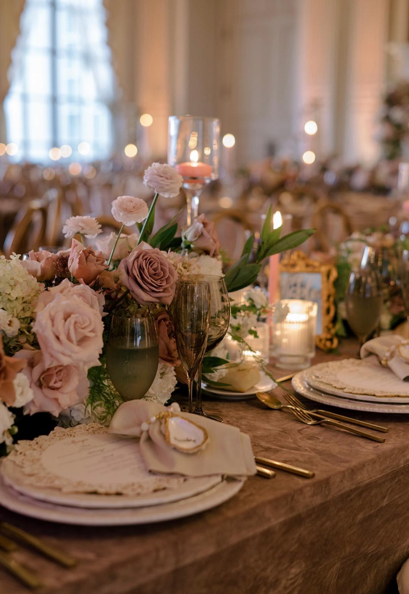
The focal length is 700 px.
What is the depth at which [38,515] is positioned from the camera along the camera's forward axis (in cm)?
71

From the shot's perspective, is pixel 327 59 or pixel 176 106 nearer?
pixel 327 59

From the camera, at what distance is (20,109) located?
1021 cm

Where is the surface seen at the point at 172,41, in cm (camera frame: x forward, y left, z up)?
(1079, 49, 397)

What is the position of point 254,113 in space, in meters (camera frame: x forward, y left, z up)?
(10.32, -0.75, 2.72)

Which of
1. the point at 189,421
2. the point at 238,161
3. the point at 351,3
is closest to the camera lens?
the point at 189,421

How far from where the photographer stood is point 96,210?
5.82m

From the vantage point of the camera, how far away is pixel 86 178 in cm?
770

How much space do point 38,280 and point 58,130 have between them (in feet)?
32.8

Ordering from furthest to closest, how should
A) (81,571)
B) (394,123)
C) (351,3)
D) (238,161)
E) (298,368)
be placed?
(238,161) → (351,3) → (394,123) → (298,368) → (81,571)

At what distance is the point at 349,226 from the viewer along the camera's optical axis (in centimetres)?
338

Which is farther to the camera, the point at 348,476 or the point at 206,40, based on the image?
the point at 206,40

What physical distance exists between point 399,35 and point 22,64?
17.5ft

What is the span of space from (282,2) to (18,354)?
982 cm

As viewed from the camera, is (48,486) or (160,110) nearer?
(48,486)

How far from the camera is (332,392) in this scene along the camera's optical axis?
3.84 feet

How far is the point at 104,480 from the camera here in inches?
30.6

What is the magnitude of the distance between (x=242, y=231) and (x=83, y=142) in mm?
7994

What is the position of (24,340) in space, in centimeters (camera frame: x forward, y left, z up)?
(94, 24, -6)

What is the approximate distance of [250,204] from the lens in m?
4.98

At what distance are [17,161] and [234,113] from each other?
3.44 meters

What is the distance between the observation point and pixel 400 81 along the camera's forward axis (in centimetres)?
718

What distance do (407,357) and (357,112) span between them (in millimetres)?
7651
